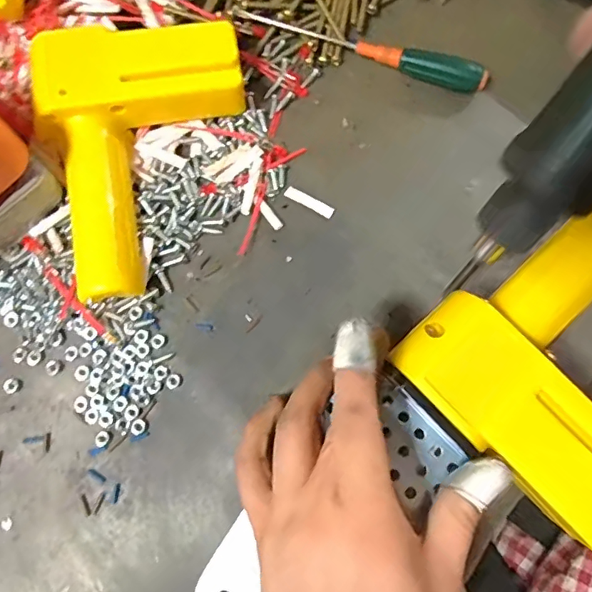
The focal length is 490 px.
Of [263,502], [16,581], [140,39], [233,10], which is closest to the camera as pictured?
[263,502]

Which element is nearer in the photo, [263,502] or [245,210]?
[263,502]

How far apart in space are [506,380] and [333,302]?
0.10 metres

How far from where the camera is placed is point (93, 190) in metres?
0.26

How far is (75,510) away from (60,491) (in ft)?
0.04

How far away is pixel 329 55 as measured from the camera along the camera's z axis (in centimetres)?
29.6

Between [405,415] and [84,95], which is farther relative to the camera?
[84,95]

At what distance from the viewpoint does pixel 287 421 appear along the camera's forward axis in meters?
0.21

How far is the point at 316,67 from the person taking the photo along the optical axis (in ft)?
0.97

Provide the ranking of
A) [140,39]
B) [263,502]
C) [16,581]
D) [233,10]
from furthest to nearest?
[233,10]
[140,39]
[16,581]
[263,502]

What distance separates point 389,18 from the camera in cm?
30.8

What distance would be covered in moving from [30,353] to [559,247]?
0.27 meters

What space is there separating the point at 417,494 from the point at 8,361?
0.711 feet

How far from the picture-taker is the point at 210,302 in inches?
10.43

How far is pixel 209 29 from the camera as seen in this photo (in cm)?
26.7

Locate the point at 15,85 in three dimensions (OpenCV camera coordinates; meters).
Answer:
(-0.157, -0.118, 0.275)

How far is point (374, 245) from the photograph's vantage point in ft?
0.88

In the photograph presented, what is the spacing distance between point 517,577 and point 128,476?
8.26 inches

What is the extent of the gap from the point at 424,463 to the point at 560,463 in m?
0.05

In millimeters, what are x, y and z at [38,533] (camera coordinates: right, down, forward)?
(-126, 116, 241)

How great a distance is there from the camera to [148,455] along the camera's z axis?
248 mm

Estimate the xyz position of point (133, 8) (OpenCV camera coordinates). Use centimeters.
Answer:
(-9.9, -17.5, 30.0)
